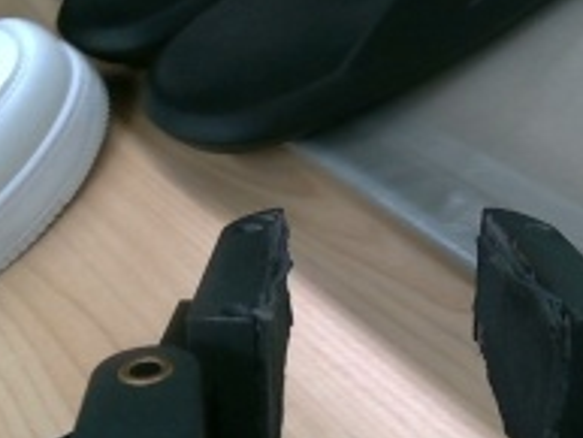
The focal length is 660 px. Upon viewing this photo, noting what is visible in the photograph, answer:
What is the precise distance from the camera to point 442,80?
28.1cm

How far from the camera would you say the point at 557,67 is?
270 mm

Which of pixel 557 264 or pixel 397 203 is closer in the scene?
pixel 557 264

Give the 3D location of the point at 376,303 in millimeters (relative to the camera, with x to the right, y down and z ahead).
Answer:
(31, 30, 233)

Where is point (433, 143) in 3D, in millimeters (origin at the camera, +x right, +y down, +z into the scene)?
(58, -30, 262)

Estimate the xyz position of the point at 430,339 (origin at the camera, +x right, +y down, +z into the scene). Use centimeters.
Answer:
(4.7, 4.1, 22.0)

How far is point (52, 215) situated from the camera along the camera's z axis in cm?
29.1

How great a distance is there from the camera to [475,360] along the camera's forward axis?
0.212 metres

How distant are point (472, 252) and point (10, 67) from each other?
0.649 feet

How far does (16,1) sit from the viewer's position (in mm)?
414

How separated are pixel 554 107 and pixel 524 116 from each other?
0.042 feet

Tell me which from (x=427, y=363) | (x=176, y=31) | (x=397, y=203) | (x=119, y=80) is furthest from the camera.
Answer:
(x=119, y=80)

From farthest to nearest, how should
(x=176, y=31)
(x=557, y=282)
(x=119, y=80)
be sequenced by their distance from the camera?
1. (x=119, y=80)
2. (x=176, y=31)
3. (x=557, y=282)

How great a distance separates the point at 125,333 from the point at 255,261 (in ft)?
0.595

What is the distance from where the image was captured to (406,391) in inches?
8.35

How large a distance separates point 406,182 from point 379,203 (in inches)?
0.55

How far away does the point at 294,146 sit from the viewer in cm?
27.7

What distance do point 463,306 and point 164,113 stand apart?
0.456 feet

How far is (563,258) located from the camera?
0.084 metres

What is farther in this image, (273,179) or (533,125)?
(273,179)

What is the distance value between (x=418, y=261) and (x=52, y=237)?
0.159 metres

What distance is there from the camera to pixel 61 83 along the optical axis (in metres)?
0.285

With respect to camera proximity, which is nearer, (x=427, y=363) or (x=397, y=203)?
(x=427, y=363)
